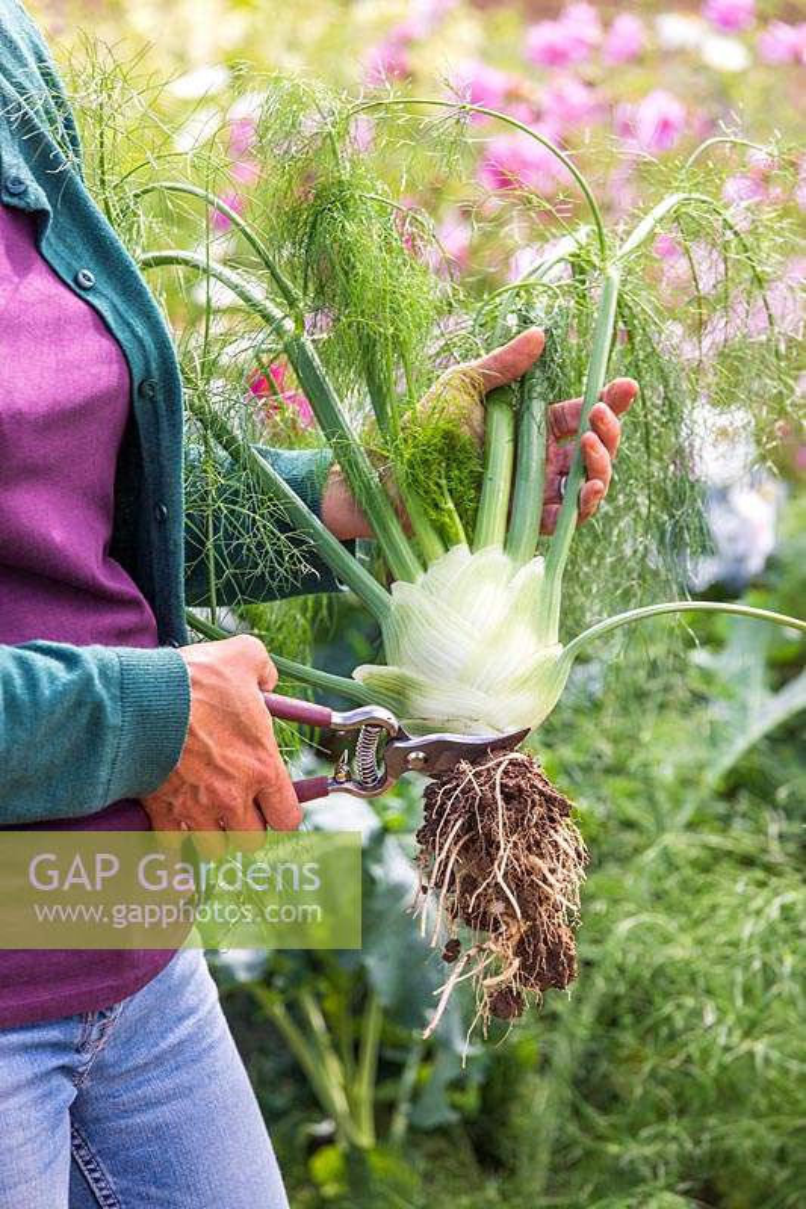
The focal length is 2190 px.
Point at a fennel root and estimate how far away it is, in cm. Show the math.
Position in the image: (502, 881)
Edges: (493, 757), (511, 1017)
Size in the image = √((511 − 493)² + (1017 − 757)²) = 261 px
Real size ≈ 12.9 cm
Distance from the camera = focal length × real size ÷ size in the image = 2190 × 12.9 ÷ 261 = 108.2 cm
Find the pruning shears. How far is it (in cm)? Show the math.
Position in the image: (381, 747)
Edges: (269, 711), (514, 747)
Size in the image = √((514 − 269)² + (747 − 711)²) = 248 px
Real size ≈ 12.1 cm
Distance from the camera = focal length × real size ÷ size in the image = 2190 × 12.1 ÷ 248 = 106.9 cm
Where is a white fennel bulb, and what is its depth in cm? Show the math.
Position in the image: (469, 647)
Edges: (389, 708), (543, 590)
Size in the image = √((543 − 389)² + (708 − 590)²) = 194 px
Real size ≈ 9.9 cm
Distance from the camera = focal length × real size ÷ size in the image = 2190 × 9.9 ÷ 194 = 111.8 cm
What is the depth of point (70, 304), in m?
1.00
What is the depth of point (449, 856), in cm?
108.7
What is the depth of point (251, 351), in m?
1.17
